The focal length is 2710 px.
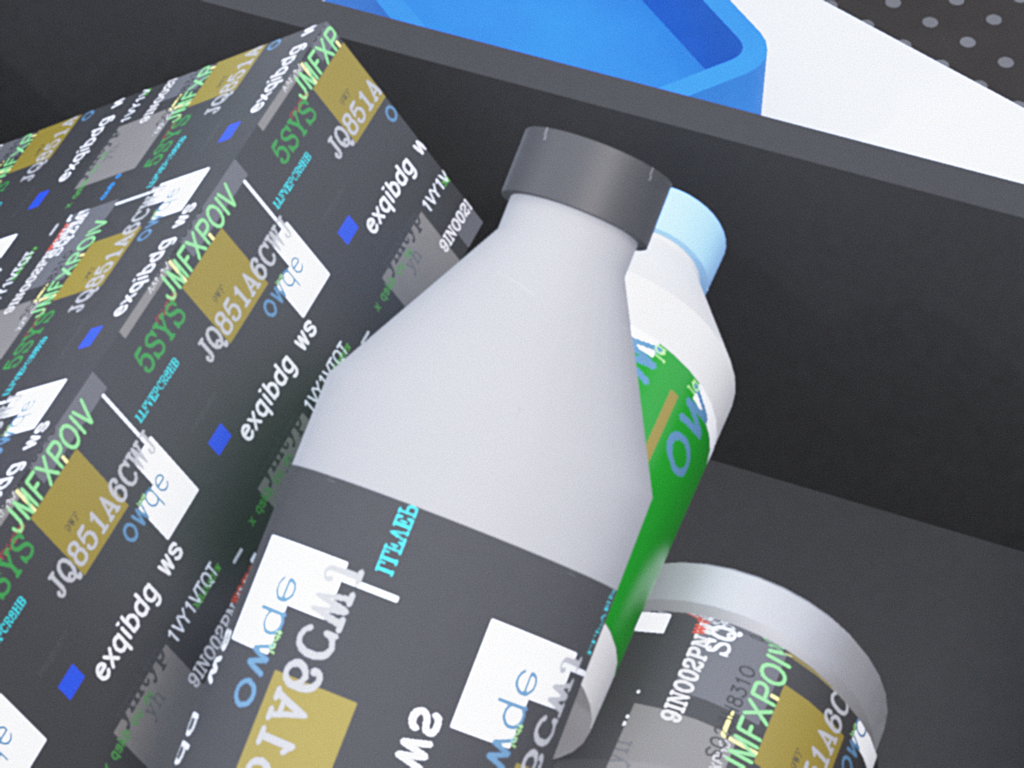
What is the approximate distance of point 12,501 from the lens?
1.749 ft

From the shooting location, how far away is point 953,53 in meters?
1.990

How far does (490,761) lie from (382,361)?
75mm

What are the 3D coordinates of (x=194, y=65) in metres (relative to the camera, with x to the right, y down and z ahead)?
(-0.082, -0.082, 0.697)

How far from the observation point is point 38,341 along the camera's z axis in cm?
58.5

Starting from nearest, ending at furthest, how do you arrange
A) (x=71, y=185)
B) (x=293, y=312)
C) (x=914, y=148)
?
(x=293, y=312) < (x=71, y=185) < (x=914, y=148)

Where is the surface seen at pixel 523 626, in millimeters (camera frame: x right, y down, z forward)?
(2, 43, 482)

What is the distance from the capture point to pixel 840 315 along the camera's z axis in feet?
2.210

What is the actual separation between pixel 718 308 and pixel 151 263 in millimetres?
169

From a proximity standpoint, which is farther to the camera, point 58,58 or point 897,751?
point 58,58

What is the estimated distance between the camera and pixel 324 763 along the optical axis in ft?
1.555

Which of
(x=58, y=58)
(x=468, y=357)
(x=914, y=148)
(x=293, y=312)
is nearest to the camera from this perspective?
(x=468, y=357)

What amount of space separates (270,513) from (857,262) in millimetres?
165

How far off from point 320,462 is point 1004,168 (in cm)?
37.7

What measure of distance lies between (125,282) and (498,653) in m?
0.147

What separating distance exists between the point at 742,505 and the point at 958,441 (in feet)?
0.208

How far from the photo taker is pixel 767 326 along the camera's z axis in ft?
2.251

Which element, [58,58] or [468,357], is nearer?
[468,357]

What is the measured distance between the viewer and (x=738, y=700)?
582 mm

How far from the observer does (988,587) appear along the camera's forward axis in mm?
703

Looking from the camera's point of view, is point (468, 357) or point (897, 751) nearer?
point (468, 357)

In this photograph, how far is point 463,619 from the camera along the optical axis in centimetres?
47.7

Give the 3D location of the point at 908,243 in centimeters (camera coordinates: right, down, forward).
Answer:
(9.5, -3.4, 64.7)
